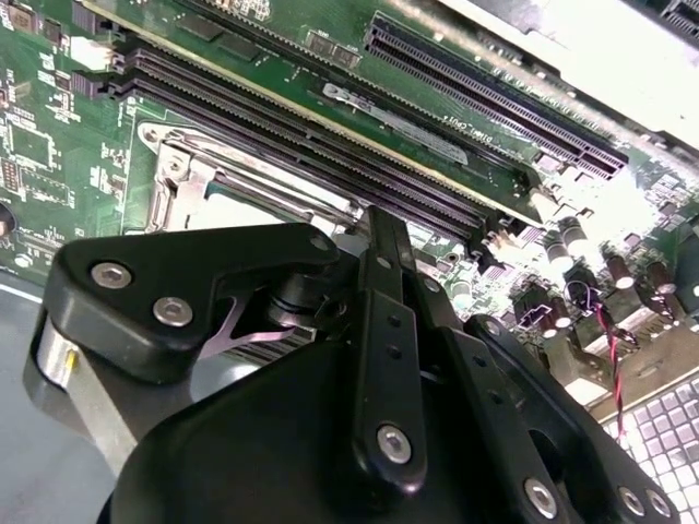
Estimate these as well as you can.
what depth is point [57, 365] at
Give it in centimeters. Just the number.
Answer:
7.6
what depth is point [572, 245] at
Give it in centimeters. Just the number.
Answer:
15.9
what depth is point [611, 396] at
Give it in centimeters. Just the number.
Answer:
18.0
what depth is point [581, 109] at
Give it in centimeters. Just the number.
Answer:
13.5
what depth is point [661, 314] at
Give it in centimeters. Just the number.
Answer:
16.6
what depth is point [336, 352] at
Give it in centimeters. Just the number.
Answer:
8.8
